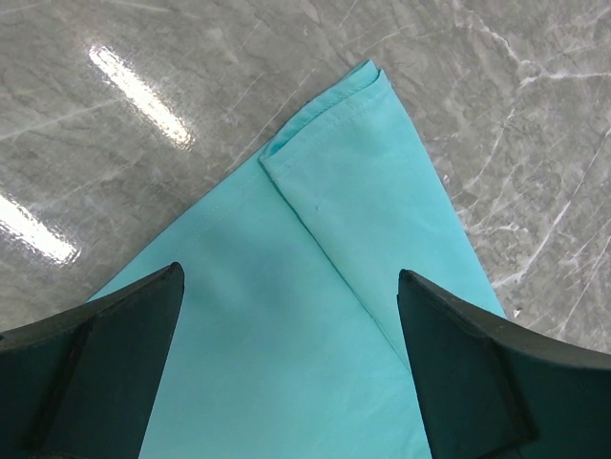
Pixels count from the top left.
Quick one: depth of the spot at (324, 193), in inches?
10.2 in

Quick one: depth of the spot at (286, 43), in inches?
9.1 in

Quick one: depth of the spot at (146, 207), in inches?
8.6 in

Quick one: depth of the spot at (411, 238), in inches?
11.8 in

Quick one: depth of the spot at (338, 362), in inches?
11.7 in

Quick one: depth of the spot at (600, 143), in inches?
15.0 in

